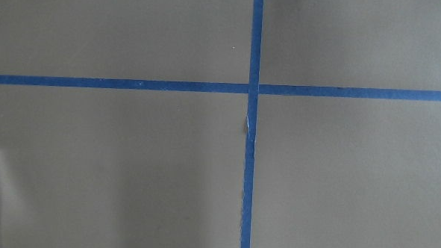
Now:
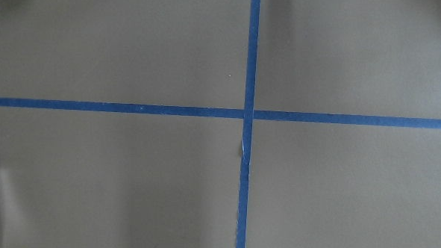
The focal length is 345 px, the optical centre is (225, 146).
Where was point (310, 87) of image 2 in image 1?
[318, 59]
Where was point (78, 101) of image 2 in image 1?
[74, 77]
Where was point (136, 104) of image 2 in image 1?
[135, 80]
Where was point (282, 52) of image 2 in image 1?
[289, 22]
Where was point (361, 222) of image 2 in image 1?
[372, 200]
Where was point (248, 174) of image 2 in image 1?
[253, 152]
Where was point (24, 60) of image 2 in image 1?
[16, 34]
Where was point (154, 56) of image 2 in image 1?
[152, 28]
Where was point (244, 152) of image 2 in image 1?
[249, 128]
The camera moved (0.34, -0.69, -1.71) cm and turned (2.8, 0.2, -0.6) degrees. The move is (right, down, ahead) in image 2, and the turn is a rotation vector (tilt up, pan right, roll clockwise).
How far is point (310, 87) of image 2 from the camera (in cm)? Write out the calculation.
Match in image 1: (318, 59)
Lens distortion: small
Without the rotation = (318, 59) rotated by (-2.8, -0.2, 0.6) degrees = (317, 78)
Parallax in y = 78 - 87 = -9 px, too small to triangulate
Depth by eye: about 37.1 cm
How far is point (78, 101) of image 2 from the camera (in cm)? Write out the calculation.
Match in image 1: (74, 77)
Lens distortion: small
Without the rotation = (74, 77) rotated by (-2.8, -0.2, 0.6) degrees = (75, 93)
Parallax in y = 93 - 101 = -8 px, too small to triangulate
Depth by eye: about 38.5 cm
